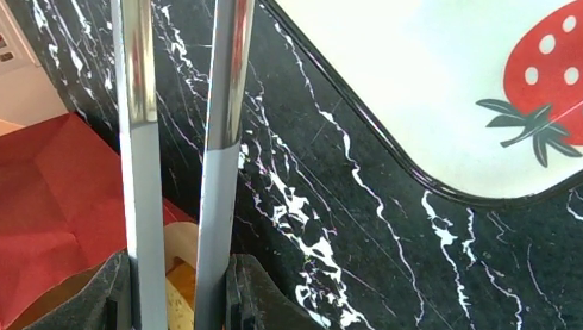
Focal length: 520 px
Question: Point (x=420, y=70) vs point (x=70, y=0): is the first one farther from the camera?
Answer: No

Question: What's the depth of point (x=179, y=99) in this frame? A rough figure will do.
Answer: Approximately 36 cm

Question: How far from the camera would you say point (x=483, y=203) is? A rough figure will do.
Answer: Approximately 22 cm

